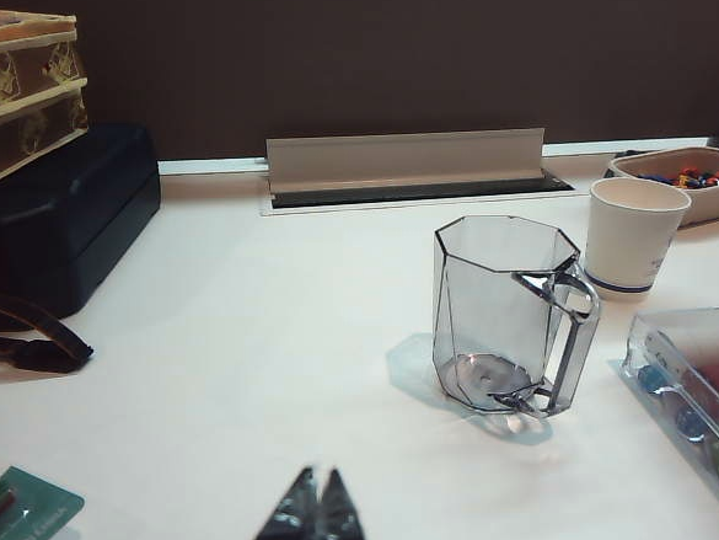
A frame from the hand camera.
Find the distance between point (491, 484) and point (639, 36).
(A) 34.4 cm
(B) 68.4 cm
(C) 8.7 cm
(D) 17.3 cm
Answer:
B
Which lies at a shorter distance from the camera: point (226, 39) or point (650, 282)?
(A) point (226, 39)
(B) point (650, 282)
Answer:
B
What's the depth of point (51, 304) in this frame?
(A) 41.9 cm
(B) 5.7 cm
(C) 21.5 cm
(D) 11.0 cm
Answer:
A
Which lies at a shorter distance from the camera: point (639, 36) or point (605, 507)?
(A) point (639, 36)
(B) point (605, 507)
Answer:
B
